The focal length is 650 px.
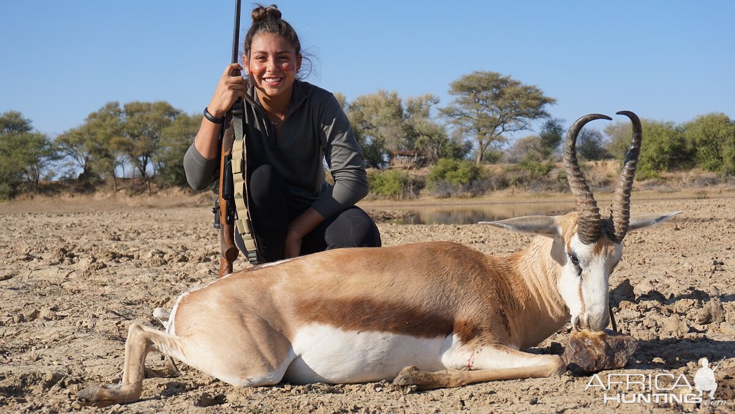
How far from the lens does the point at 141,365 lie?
3859 millimetres

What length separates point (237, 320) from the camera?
377cm

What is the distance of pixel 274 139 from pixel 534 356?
8.50 feet

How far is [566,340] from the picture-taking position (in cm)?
522

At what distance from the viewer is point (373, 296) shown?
3918mm

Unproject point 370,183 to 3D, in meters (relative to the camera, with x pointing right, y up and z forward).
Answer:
(0.17, 1.49, 41.12)

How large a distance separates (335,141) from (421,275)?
160cm

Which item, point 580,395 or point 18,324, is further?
point 18,324

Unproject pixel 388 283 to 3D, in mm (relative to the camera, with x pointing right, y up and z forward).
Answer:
(125, -466, 3988)

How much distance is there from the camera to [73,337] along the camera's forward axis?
5234 mm

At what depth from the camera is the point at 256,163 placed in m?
5.11

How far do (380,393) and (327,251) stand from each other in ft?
3.16

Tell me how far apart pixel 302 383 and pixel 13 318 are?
3241 millimetres

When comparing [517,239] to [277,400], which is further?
[517,239]

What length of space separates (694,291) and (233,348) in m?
4.85

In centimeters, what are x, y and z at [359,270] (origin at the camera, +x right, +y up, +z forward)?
(-5, -39, 401)

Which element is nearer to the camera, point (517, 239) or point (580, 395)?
point (580, 395)

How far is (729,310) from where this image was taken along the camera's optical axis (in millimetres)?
5680

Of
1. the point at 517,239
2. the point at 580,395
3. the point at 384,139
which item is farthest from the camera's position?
the point at 384,139

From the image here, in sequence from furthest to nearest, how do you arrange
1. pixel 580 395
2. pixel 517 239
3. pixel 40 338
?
pixel 517 239
pixel 40 338
pixel 580 395

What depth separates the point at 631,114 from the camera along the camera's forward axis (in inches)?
164

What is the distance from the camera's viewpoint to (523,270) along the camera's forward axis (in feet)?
14.9

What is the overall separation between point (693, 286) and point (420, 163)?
44797mm
